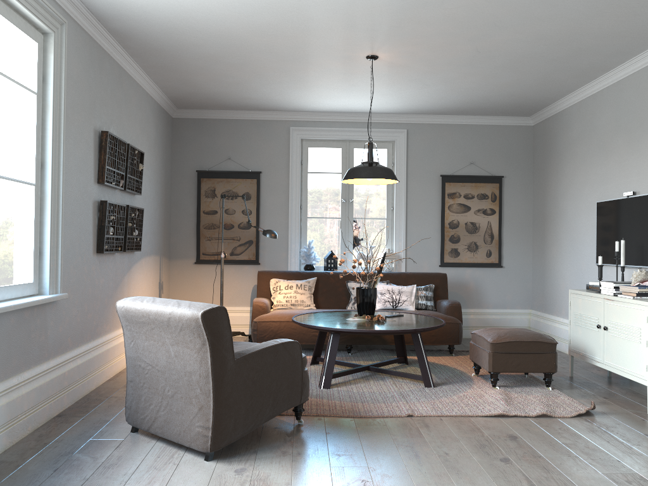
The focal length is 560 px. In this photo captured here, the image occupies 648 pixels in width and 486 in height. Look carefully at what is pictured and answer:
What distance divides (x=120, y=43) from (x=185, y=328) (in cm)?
283

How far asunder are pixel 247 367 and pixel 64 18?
104 inches

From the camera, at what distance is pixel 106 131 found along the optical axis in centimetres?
438

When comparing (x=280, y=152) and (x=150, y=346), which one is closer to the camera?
(x=150, y=346)

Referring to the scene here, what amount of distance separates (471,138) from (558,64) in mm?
2068

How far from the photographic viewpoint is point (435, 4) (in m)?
3.77

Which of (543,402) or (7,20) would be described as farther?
(543,402)

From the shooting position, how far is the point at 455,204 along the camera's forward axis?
22.7ft

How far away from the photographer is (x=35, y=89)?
11.3 feet

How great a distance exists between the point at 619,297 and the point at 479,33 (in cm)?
224

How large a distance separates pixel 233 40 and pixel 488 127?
12.3 ft

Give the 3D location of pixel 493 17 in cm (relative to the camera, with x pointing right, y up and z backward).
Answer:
(120, 157, -397)

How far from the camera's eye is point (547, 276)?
6545mm

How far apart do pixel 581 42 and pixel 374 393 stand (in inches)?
125

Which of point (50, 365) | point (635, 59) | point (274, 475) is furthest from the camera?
point (635, 59)

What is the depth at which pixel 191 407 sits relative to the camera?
293 centimetres

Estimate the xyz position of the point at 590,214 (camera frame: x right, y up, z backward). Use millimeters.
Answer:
(2656, 245, -5600)

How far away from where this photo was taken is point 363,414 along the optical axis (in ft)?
12.0

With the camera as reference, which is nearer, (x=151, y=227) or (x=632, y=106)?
(x=632, y=106)

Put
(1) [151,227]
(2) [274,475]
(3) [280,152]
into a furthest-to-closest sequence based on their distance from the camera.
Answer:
(3) [280,152] → (1) [151,227] → (2) [274,475]

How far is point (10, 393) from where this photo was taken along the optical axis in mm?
3060

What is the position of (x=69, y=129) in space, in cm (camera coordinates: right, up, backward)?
(-174, 75, -384)

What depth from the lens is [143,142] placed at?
18.5 ft
